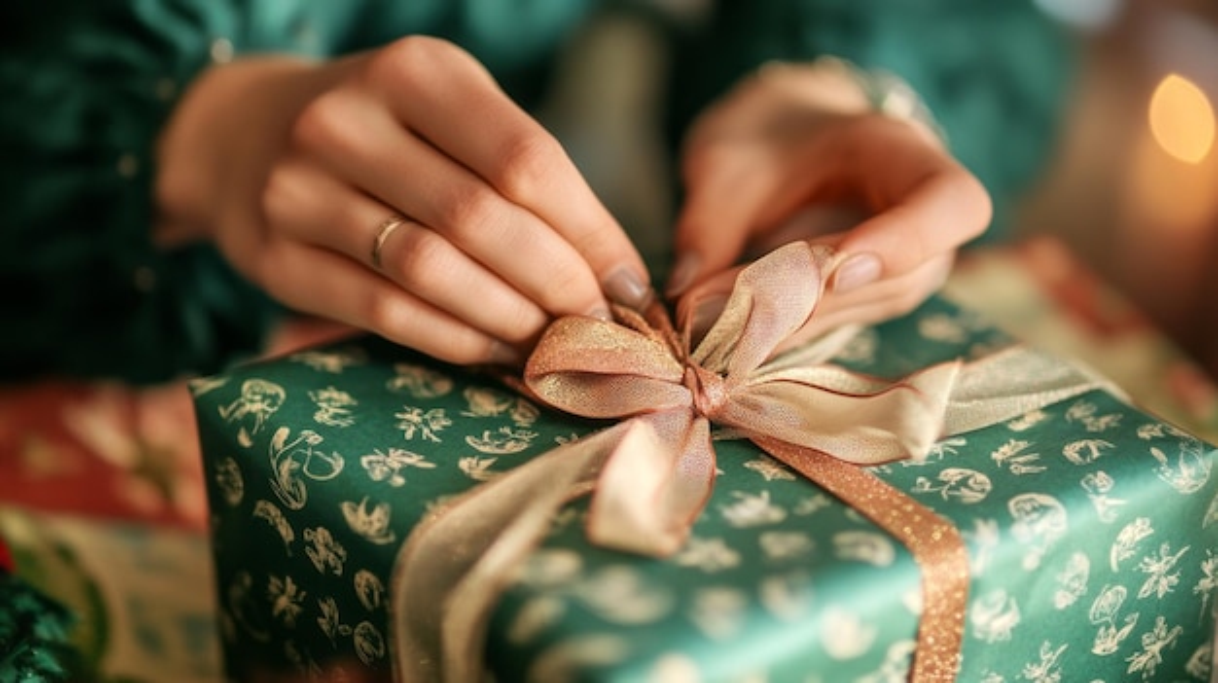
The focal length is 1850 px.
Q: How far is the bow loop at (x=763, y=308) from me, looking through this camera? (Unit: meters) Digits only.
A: 0.450
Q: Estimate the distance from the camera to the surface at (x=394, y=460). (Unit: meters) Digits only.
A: 0.439
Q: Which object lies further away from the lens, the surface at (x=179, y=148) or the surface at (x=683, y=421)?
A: surface at (x=179, y=148)
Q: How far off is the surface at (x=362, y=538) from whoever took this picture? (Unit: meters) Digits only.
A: 0.425
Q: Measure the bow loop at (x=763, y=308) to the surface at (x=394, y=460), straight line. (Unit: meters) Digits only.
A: 0.096
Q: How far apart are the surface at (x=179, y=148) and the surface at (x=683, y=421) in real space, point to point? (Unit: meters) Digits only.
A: 0.207
